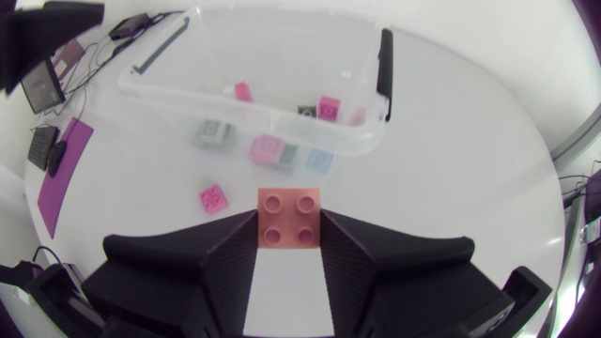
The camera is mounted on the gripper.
Depth of the spot at x=437, y=191 from the viewer? Answer: 27.9 centimeters
Can you tell how far the spot at x=238, y=138 is from the camera? Answer: 33.8 centimeters
From the camera, how far is the spot at x=279, y=104? Answer: 36.0 centimeters
How far apart are the spot at x=311, y=219 and the spot at x=341, y=262 in real space, point to point? Answer: 3.4 centimeters
What's the distance between the spot at x=279, y=104 and the spot at x=275, y=182? Answer: 14.0 centimeters
Which is nearer to the camera, would you say: the spot at x=311, y=219 or the spot at x=275, y=182? Answer: the spot at x=311, y=219
Please tell me the depth of the spot at x=185, y=93 as seen from the camera. Answer: 15.0 centimeters
